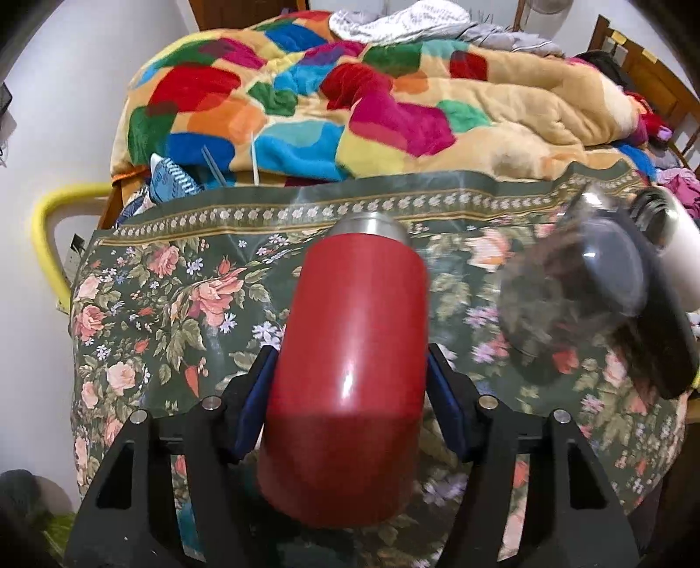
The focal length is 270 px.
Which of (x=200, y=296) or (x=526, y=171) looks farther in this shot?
(x=526, y=171)

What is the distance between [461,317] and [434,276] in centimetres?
3.2

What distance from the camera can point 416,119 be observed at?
342mm

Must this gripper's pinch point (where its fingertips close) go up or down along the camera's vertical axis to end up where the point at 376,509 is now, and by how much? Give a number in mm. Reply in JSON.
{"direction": "down", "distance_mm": 40}

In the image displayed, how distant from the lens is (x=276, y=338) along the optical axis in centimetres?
16.8

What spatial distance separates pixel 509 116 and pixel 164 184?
0.58m

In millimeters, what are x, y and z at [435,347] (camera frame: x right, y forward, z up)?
(36, 108, -28)

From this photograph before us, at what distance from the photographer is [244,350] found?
16.6cm

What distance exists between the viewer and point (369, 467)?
0.225 ft

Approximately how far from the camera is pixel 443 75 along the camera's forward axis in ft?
1.29

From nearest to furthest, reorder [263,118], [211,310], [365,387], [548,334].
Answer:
1. [365,387]
2. [548,334]
3. [211,310]
4. [263,118]

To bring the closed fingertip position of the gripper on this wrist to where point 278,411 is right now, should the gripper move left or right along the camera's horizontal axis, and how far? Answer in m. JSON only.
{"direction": "left", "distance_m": 0.024}

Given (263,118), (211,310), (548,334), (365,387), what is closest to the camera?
(365,387)

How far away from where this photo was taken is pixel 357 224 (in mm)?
119

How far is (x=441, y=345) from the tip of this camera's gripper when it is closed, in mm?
60

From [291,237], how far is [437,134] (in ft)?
0.84

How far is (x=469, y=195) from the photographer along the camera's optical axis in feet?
0.96

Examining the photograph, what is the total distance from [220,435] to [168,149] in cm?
43.1

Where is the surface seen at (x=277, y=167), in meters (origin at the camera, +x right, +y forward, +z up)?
(-0.098, 0.324, 0.151)

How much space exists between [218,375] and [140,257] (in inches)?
11.92

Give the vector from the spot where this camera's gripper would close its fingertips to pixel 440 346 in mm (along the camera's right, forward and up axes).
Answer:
(54, 23, -4)

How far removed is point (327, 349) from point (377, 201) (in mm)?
256

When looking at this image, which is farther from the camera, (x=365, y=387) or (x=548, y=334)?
(x=548, y=334)

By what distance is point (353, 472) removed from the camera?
67 mm

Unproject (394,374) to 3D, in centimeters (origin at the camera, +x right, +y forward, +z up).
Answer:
(1.5, 8.6, -3.1)

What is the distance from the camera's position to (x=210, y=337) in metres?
0.17

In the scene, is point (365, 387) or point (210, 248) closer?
point (365, 387)
